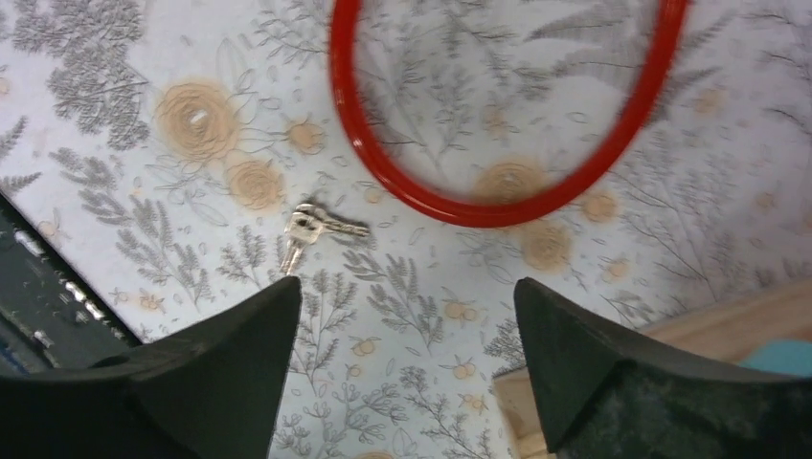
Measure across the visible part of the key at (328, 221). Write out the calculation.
Actual size ~ 4.1 cm
Opposite edges: (296, 207), (364, 237)
Size in pixels = sqrt((364 - 296)**2 + (237 - 207)**2) = 74 px
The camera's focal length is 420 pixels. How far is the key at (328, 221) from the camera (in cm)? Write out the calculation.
Distance from the camera = focal length * actual size / size in pixels = 420 * 4.1 / 74 = 23.3 cm
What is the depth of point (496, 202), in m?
0.239
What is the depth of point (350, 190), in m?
0.230
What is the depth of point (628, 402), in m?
0.070
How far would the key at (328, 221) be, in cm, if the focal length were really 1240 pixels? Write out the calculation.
Distance from the camera = focal length * actual size / size in pixels = 1240 * 4.1 / 74 = 68.7 cm
